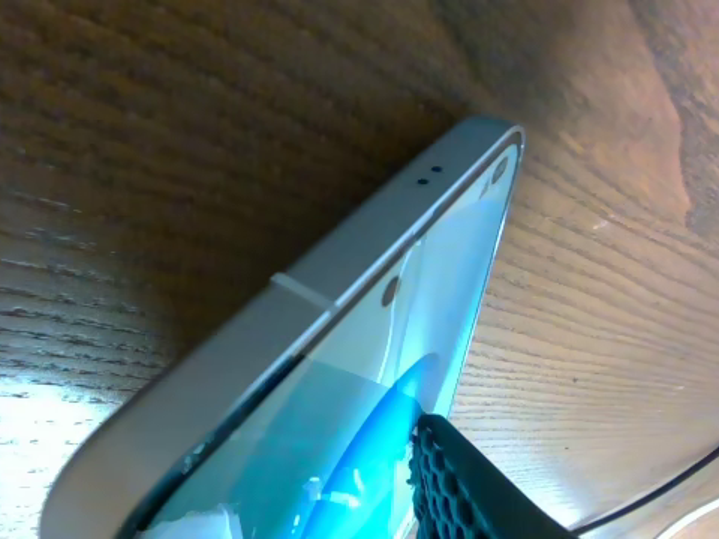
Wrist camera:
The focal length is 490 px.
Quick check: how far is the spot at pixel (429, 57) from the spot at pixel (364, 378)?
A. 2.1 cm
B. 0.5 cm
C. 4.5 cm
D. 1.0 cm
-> C. 4.5 cm
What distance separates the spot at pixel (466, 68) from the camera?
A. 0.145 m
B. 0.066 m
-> B. 0.066 m
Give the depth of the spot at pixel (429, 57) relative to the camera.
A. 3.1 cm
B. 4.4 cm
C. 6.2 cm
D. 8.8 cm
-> C. 6.2 cm
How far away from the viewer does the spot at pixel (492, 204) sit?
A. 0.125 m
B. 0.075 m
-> B. 0.075 m
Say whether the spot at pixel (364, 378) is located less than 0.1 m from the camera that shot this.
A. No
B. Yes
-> B. Yes
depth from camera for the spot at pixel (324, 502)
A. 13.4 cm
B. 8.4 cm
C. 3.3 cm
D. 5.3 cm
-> B. 8.4 cm
